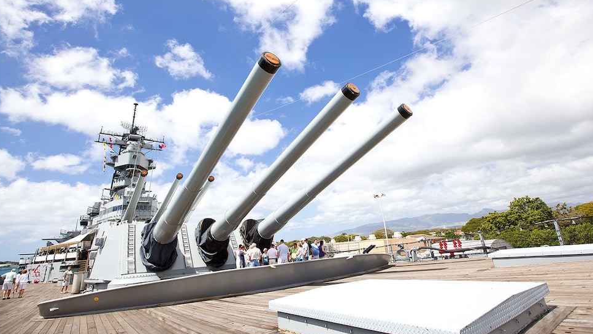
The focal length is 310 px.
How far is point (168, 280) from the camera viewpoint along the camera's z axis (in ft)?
17.9

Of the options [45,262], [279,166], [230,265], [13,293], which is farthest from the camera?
[45,262]

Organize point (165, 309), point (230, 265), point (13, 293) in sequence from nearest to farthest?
point (165, 309), point (230, 265), point (13, 293)

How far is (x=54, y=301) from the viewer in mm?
5000

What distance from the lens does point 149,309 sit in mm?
5044

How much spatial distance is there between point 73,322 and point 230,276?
2.42 meters

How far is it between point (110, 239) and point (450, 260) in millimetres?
10167

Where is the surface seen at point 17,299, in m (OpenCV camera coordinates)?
(-10.87, 5.15, 11.99)

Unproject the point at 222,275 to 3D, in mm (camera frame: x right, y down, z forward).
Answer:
(-1388, 2049, 5773)

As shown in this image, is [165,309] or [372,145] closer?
[165,309]

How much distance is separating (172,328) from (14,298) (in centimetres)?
1408

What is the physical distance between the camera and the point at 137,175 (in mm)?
21838

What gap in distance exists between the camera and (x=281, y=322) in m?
2.65

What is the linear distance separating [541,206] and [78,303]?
151 ft

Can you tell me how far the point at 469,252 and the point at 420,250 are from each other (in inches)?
70.0

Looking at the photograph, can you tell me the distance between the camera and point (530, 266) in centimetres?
528

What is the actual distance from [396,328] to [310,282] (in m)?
5.27

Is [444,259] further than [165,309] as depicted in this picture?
Yes

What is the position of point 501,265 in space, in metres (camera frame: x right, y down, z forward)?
(3.92, 1.88, 5.82)

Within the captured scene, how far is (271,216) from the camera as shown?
326 inches

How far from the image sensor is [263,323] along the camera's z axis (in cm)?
304

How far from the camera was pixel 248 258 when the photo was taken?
715 cm

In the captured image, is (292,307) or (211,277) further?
(211,277)
